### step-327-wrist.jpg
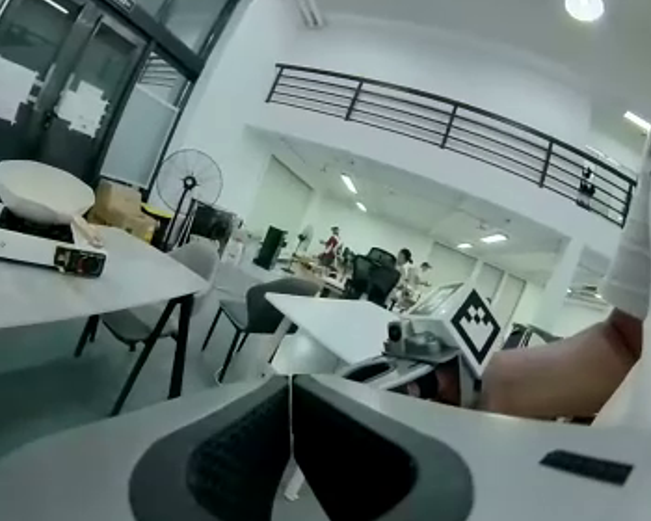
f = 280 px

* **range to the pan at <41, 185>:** 0.6 metres
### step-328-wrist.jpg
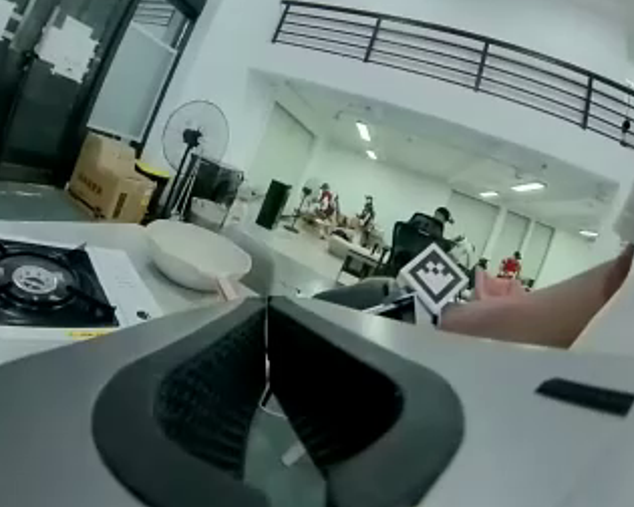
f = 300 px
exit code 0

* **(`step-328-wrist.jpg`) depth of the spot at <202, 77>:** 3.1 metres
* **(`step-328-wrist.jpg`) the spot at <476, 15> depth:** 3.1 metres
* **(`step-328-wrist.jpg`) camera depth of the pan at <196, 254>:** 0.9 metres
